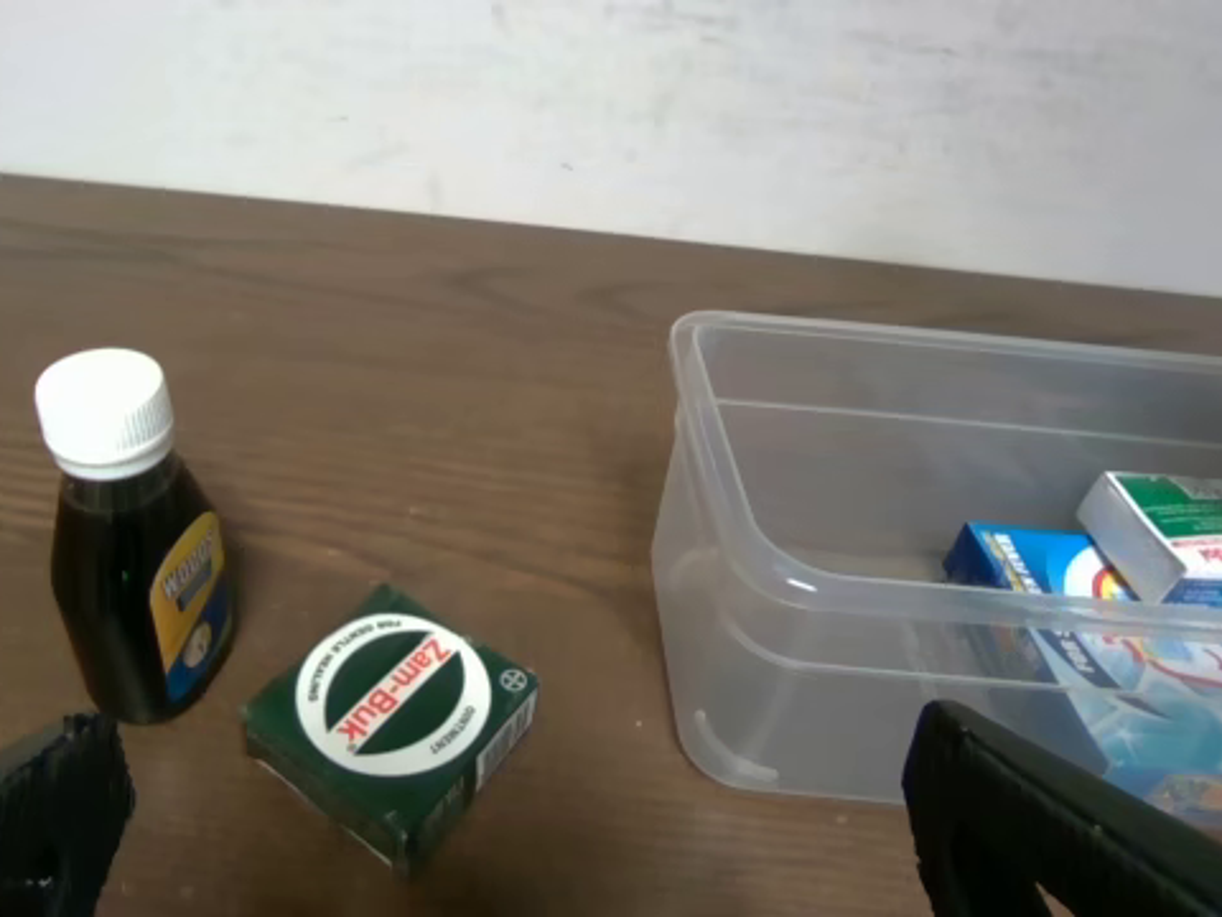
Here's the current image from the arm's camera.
To grasp the green Zam-Buk box seen at (385, 727), the gripper must open about 64 mm.
Measured in 3D, the distance from the bottle seen at (143, 589) to the green Zam-Buk box seen at (385, 727) is 75 mm.
Comparing the bottle seen at (143, 589) and the container seen at (874, 434), the smaller distance from the camera belongs to the bottle.
The distance between the lens and the white cap seen at (98, 393) is 201 mm.
In camera coordinates, the green Zam-Buk box seen at (385, 727) has a depth of 230 mm.
